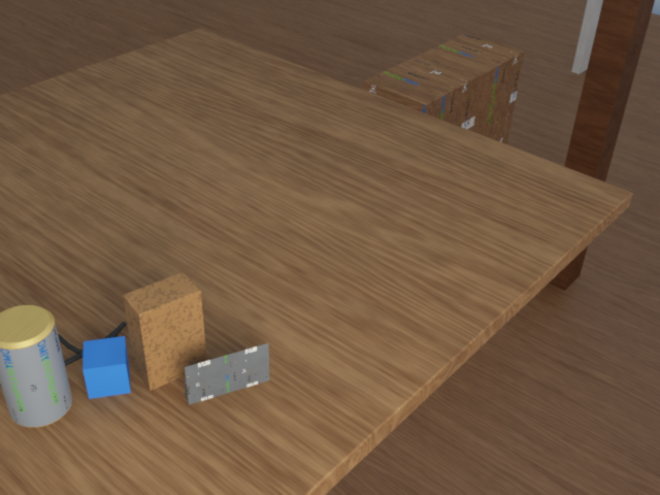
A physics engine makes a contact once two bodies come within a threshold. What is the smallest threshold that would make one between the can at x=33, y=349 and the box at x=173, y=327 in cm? about 7.5 centimeters
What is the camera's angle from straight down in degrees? about 54 deg
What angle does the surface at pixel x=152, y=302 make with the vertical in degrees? about 89 deg
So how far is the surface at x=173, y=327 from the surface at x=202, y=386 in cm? about 7.3 centimeters
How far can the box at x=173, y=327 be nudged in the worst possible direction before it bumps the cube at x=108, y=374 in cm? about 0.6 centimeters
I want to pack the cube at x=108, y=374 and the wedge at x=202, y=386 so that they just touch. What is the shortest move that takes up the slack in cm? about 6.1 centimeters
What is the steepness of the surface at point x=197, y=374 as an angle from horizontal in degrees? about 90 deg
